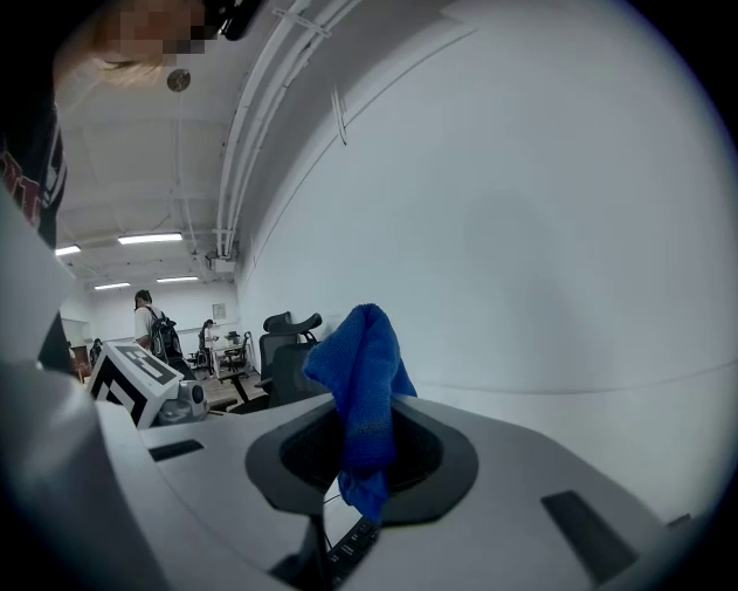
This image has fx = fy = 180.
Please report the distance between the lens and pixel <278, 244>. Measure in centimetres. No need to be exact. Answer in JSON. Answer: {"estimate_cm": 159}
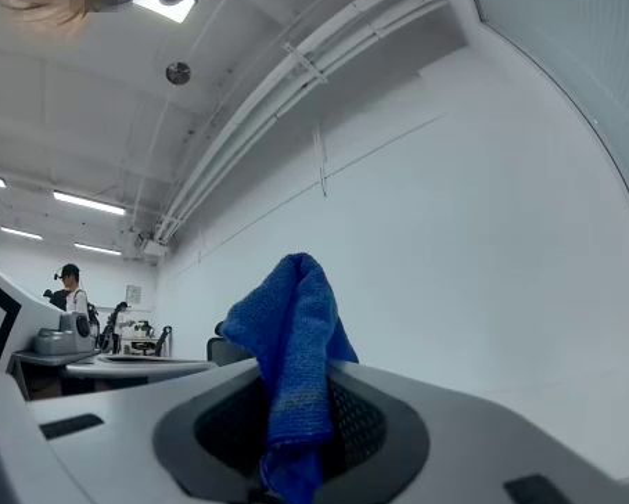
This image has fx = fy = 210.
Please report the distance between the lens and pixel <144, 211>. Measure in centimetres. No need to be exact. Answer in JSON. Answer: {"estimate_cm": 331}
